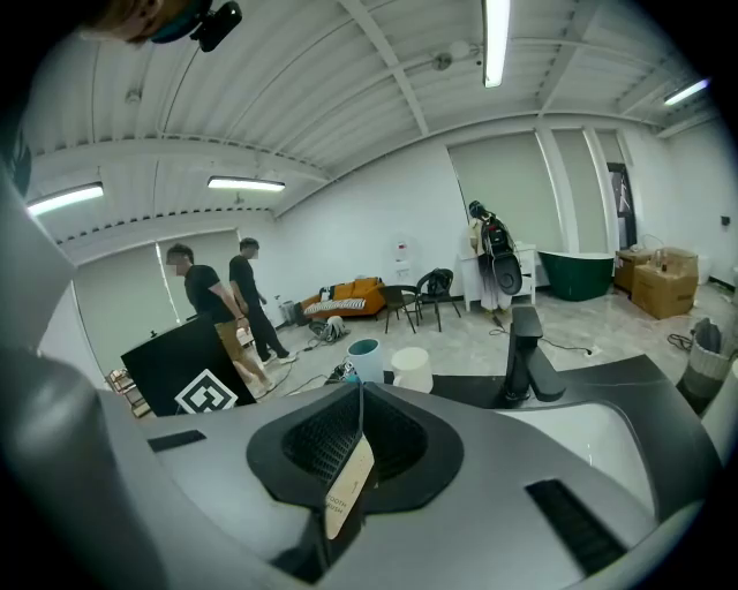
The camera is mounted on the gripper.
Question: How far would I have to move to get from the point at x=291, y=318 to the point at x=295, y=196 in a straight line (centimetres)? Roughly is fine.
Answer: 263 centimetres

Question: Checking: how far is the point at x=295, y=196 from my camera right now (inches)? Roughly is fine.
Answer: 127 inches

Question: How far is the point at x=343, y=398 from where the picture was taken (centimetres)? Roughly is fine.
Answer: 9 centimetres

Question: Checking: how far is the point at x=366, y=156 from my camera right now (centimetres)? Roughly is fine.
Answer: 237 centimetres

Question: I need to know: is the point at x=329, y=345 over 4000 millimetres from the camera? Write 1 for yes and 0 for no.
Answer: 0

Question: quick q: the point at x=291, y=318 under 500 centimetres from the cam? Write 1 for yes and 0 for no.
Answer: 1

